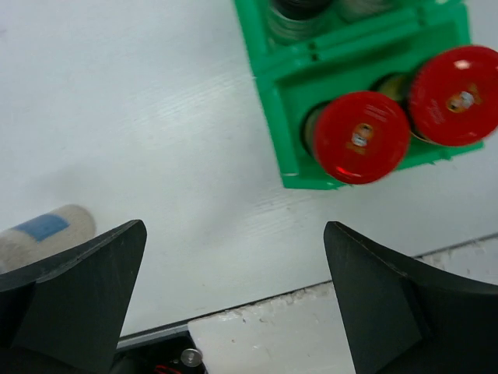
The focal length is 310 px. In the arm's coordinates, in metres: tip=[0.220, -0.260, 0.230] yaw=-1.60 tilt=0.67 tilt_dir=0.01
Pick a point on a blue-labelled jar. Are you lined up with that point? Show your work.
Blue-labelled jar: at (46, 231)
Spot straight below the gripper: (248, 168)
Gap right in the image ≈ -0.211 m
Gap up in the image ≈ -0.059 m
Image right, in the arm's axes = (cos(yaw), sin(yaw)) = (cos(-1.60), sin(-1.60)) = (-0.029, -1.000)
Image up, in the arm's axes = (-sin(yaw), cos(yaw)) = (1.000, -0.029)
Move = gap right × image right + gap up × image up = -0.211 × (-0.029, -1.000) + (-0.059) × (1.000, -0.029) = (-0.053, 0.213) m
New position = tip + move = (0.220, -0.260) + (-0.053, 0.213) = (0.167, -0.047) m
Distance to move = √((-0.053)² + 0.213²) = 0.219 m
Lined up (within 0.02 m)? 0.219 ≥ 0.02, so no
